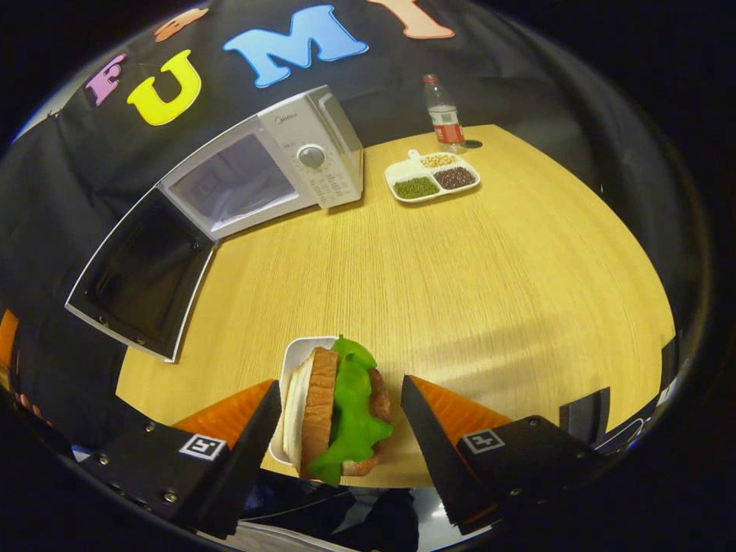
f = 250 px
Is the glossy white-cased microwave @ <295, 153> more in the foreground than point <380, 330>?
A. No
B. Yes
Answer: A. No
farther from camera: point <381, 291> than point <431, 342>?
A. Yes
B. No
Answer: A. Yes
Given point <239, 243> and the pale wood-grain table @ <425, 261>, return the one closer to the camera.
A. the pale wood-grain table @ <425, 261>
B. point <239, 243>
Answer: A. the pale wood-grain table @ <425, 261>
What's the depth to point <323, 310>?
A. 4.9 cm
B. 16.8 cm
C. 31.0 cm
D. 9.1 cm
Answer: C. 31.0 cm
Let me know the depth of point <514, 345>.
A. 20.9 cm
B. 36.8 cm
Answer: A. 20.9 cm
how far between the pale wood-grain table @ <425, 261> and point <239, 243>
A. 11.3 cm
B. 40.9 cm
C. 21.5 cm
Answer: B. 40.9 cm
